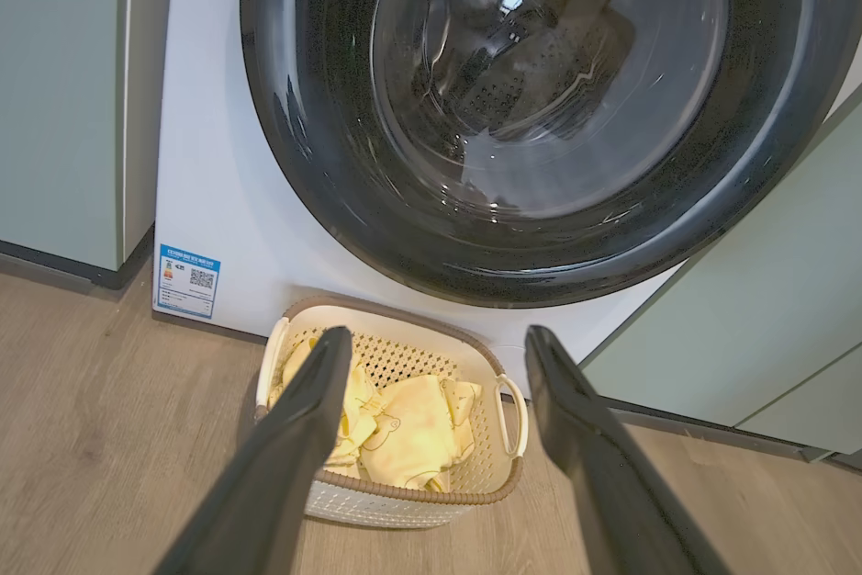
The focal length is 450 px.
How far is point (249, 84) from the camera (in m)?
0.371
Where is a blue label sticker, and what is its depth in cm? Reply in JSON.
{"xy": [189, 272], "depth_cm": 55.0}
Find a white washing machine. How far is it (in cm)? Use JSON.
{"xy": [475, 128], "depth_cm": 45.0}
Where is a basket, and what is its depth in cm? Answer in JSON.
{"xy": [406, 345], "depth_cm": 62.7}
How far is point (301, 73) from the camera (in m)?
0.367
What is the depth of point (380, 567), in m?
0.507
